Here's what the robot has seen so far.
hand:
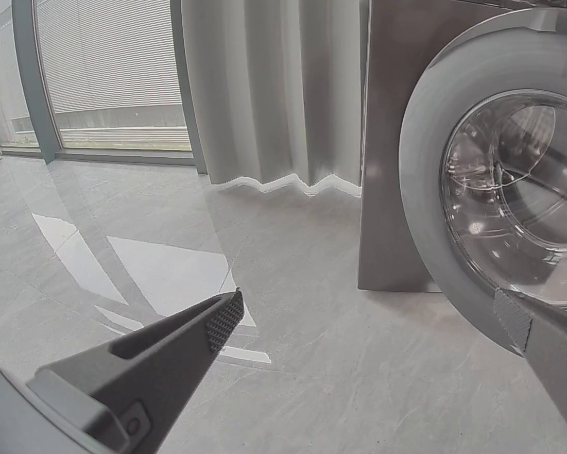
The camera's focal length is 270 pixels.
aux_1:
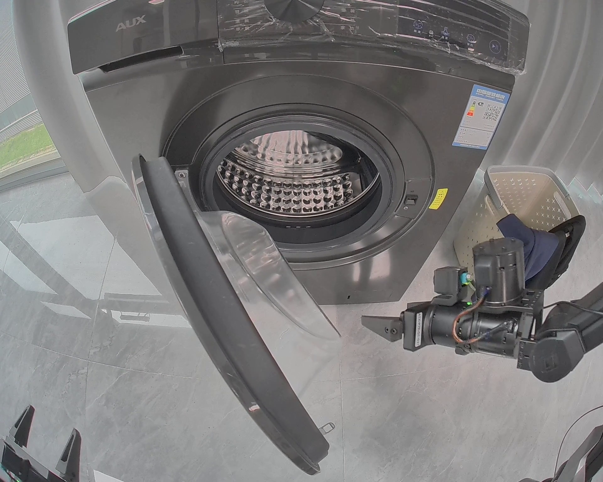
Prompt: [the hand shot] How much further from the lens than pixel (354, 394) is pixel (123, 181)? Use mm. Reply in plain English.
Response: It's 877mm deeper.

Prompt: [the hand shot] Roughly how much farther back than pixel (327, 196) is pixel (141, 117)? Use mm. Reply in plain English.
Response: Just about 323mm.

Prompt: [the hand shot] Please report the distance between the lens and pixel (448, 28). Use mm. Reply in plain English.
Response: Somewhere near 280mm.

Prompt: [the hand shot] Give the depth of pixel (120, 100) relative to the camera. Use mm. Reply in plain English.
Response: 1409mm or so.

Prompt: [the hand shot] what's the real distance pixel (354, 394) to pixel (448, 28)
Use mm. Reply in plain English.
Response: It's about 739mm.

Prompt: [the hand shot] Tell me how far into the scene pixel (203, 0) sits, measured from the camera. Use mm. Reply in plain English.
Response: Around 766mm.

